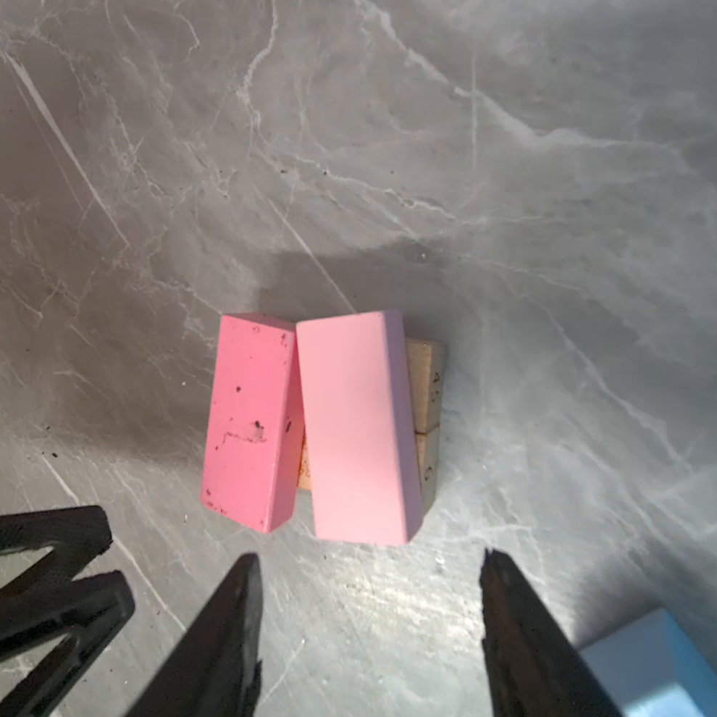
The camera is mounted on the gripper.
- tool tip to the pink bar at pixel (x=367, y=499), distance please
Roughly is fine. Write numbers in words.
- four centimetres
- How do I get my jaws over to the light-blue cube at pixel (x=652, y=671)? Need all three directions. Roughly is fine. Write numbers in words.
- right: seven centimetres; down: four centimetres; forward: zero centimetres
